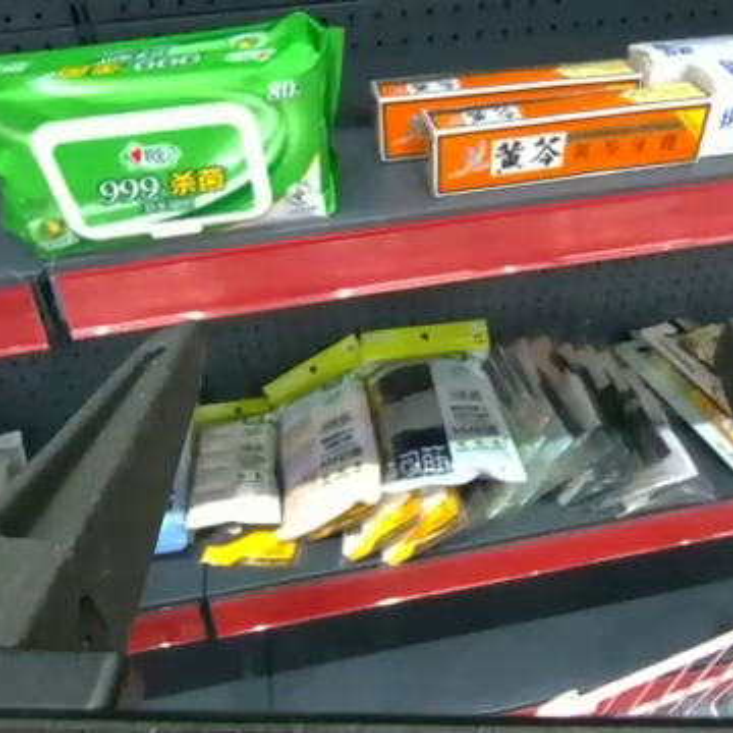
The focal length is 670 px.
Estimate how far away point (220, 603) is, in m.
0.664
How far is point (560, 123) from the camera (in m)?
0.389
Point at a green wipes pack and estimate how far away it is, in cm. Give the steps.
Pixel: (155, 135)
Opposite edges: (126, 43), (153, 237)
Apparent span = √((153 - 126)² + (237 - 43)²) = 196 px
Actual span ≈ 10.1 cm
Distance from the camera = focal length · actual span / apparent span = 670 · 10.1 / 196 = 34.5 cm
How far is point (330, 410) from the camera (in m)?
0.725
